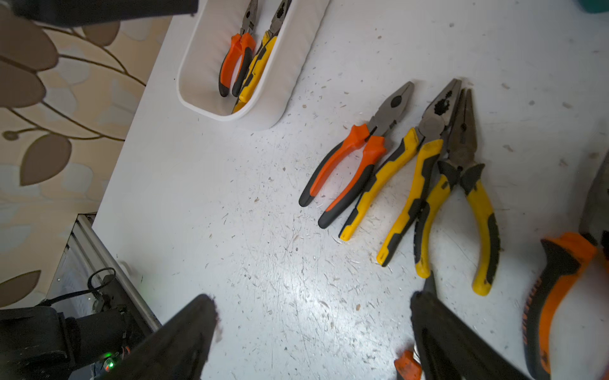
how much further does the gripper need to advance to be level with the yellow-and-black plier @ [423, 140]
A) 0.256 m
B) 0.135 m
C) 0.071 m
B)
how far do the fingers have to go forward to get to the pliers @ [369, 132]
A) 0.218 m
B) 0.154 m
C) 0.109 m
B)
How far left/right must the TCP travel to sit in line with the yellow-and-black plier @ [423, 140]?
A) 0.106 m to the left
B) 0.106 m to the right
B)
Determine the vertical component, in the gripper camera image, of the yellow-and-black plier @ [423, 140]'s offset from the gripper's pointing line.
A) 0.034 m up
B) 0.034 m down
A)
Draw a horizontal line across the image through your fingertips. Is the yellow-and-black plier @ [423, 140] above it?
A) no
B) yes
B)
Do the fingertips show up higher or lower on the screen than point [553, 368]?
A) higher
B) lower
A)
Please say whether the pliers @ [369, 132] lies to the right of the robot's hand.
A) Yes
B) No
A)
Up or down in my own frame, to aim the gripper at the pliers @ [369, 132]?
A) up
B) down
A)
